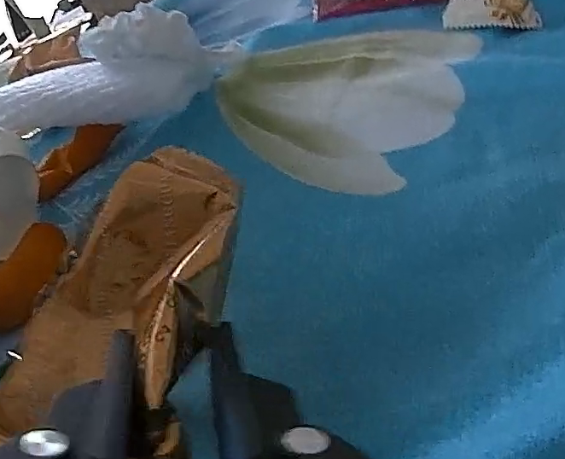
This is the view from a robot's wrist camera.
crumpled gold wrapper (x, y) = 157,241
